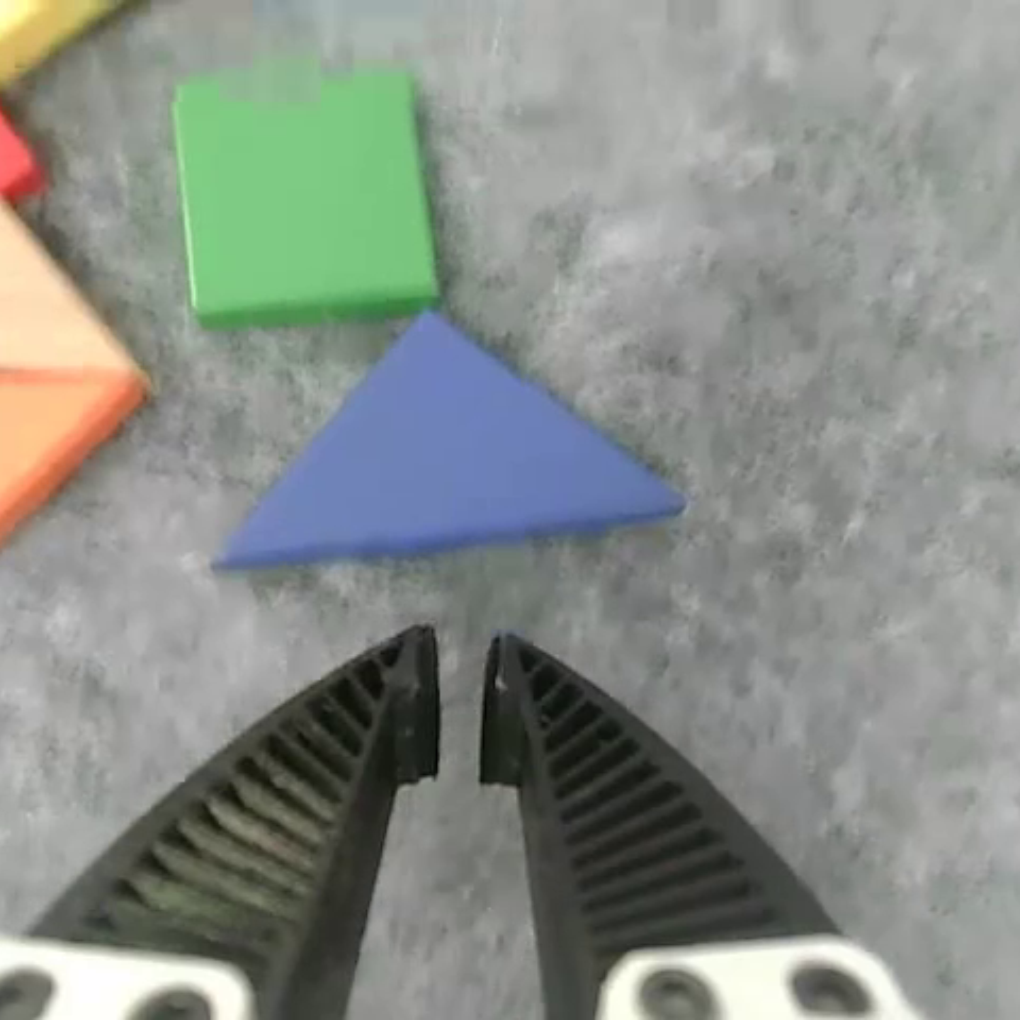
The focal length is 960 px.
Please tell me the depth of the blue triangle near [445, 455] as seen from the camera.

Maybe 135 mm.

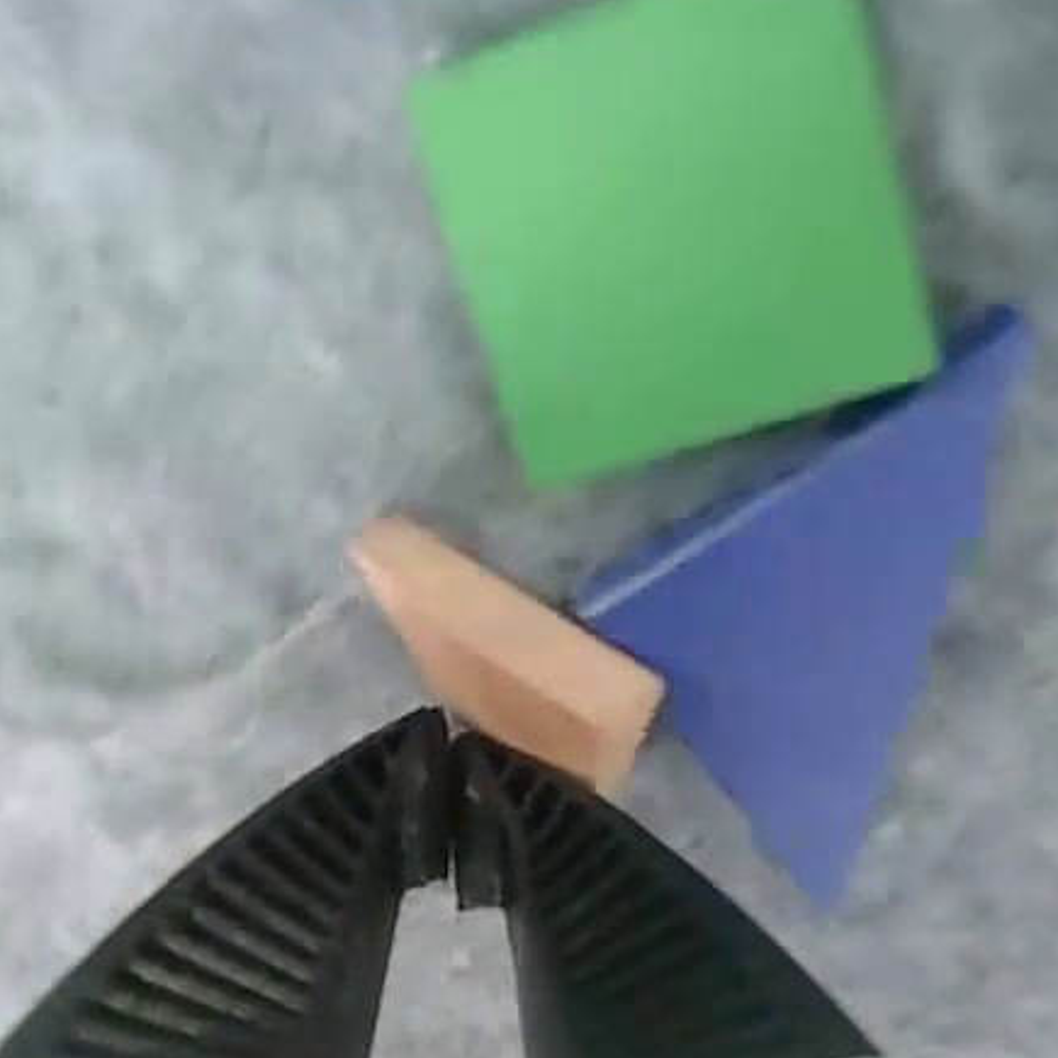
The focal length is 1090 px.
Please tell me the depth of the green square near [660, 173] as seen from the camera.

Maybe 89 mm.

